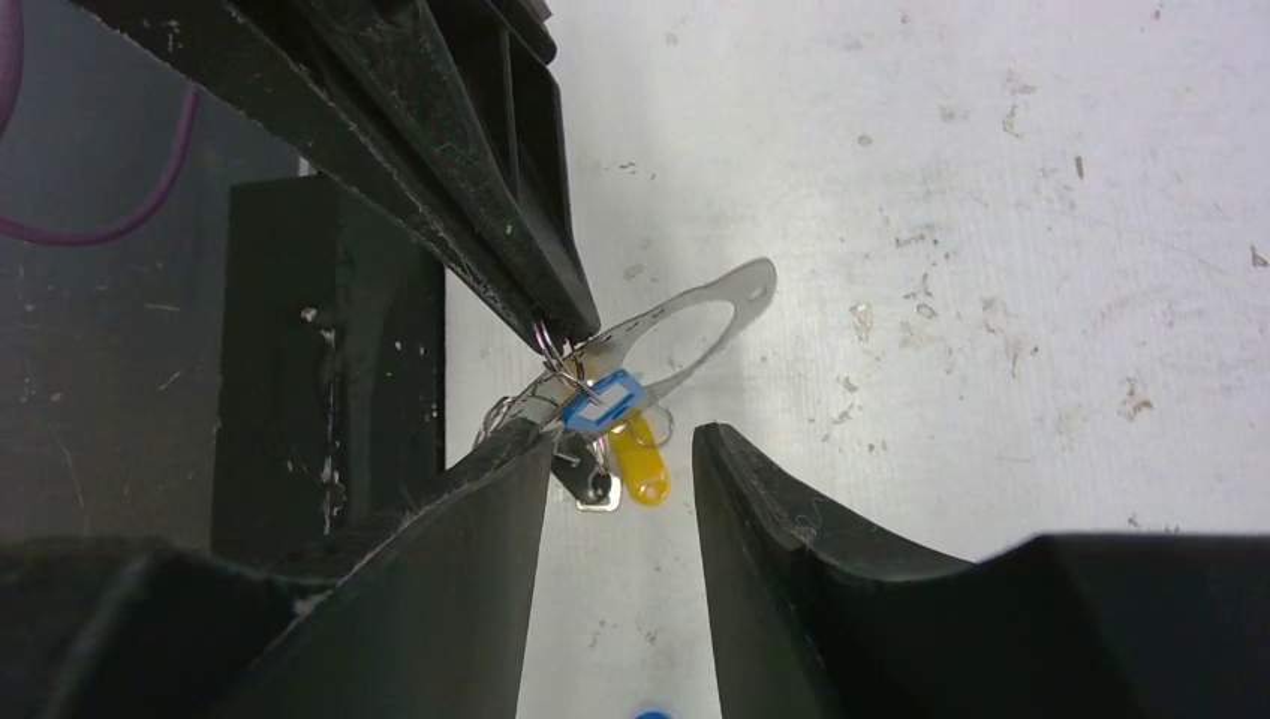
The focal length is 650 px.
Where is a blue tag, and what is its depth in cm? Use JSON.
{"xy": [593, 415], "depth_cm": 16.2}
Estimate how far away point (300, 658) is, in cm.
4.5
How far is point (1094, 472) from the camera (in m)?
0.310
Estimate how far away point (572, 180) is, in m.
0.372
